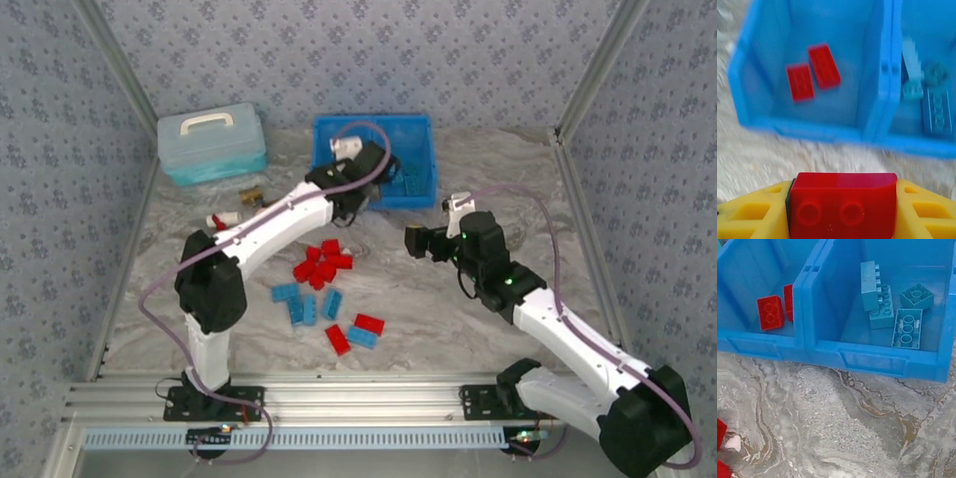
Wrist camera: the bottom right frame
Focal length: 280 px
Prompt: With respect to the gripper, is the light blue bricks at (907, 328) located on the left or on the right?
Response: right

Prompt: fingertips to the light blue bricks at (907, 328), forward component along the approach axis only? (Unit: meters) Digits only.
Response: 0.263

